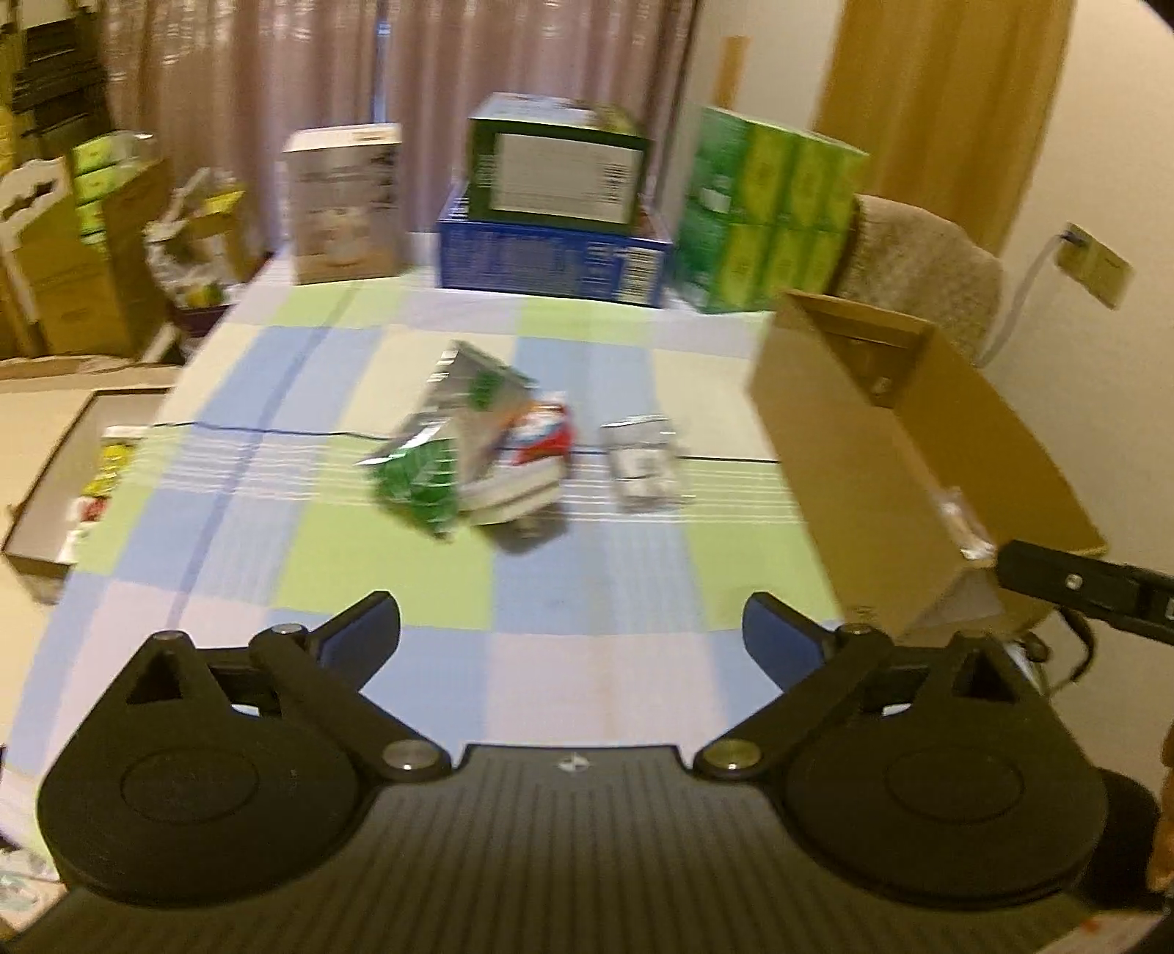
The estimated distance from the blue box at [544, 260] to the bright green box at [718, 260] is 8.6 inches.
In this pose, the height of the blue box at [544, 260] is 3.6 inches.
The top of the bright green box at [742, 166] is 9.9 inches above the table.
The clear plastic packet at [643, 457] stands 1.2 inches high.
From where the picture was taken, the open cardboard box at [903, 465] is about 12.3 inches away.
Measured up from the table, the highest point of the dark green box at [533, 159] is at 8.7 inches.
